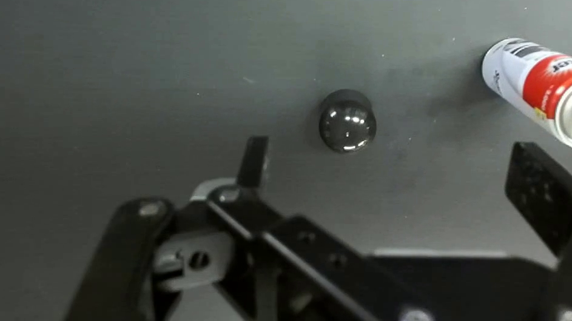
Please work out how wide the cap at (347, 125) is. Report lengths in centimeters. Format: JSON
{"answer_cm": 5.0}

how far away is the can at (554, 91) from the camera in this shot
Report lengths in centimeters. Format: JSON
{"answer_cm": 28.6}

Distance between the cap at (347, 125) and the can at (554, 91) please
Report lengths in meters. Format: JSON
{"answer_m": 0.163}

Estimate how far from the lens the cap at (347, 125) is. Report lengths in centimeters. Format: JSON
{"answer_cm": 38.9}

